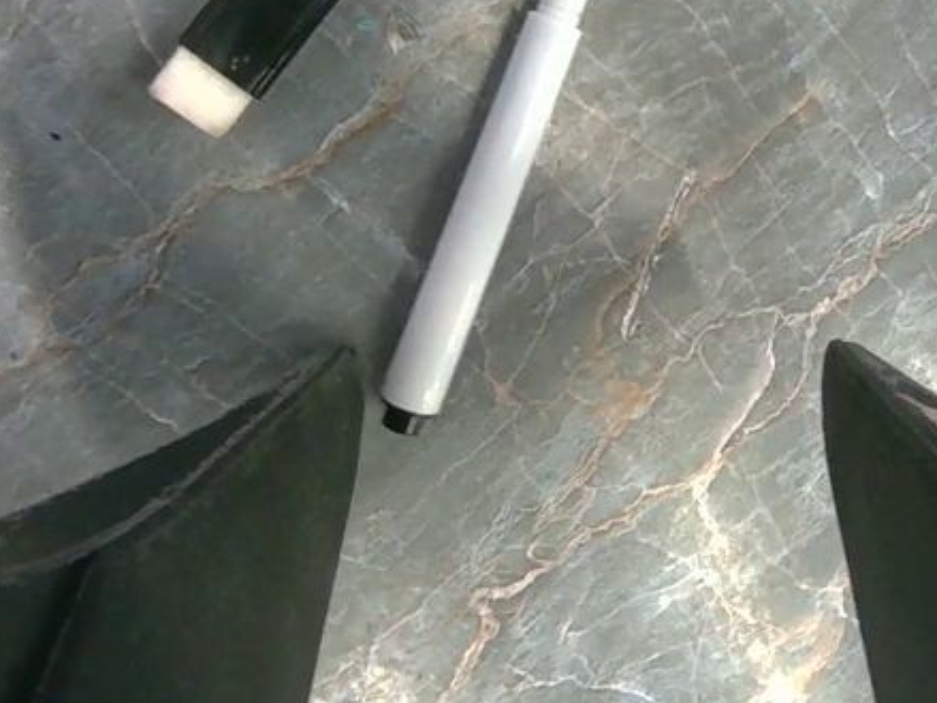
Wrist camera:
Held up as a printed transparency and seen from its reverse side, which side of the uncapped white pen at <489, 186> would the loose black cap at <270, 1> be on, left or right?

right

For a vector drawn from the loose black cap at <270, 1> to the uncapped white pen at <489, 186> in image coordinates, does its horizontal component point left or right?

right

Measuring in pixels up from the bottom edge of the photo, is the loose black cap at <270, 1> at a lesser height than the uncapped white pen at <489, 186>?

no

